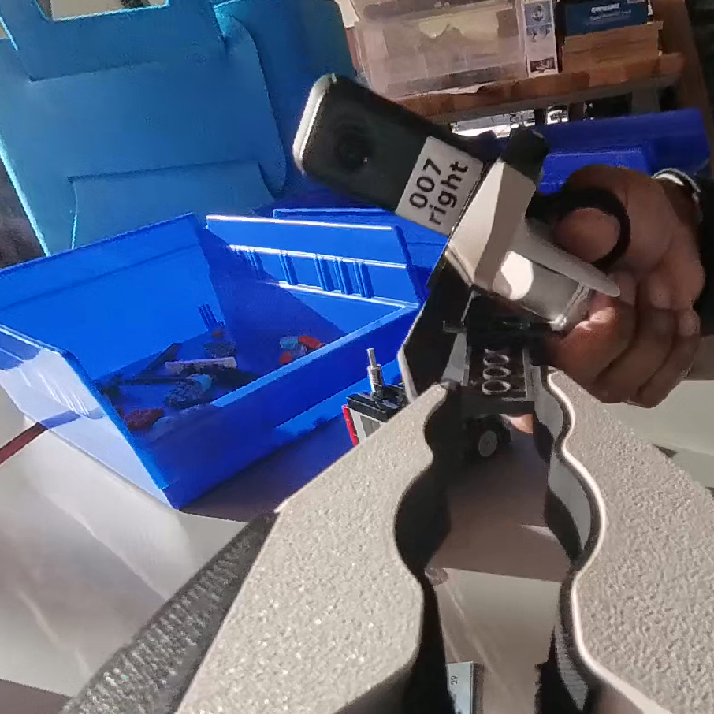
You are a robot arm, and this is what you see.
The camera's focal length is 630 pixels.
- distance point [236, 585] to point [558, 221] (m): 0.189
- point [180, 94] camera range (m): 0.658
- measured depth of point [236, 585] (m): 0.084
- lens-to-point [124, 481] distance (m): 0.425
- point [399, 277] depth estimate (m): 0.445
